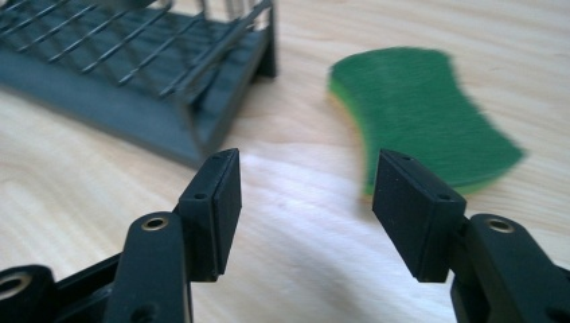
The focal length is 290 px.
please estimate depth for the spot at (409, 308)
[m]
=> 0.129 m or so.
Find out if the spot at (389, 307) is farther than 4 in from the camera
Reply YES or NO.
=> YES.
